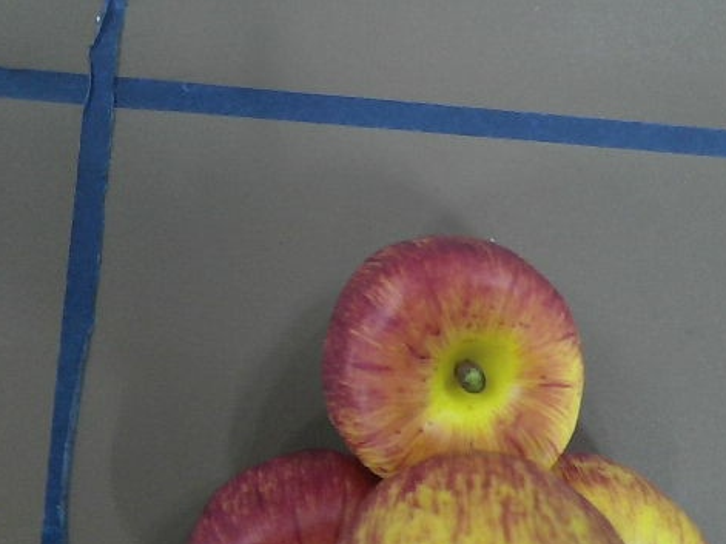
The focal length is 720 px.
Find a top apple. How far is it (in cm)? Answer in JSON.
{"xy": [453, 353], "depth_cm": 17.4}
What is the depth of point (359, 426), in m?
0.171
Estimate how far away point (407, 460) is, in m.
0.169
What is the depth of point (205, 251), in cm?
22.3
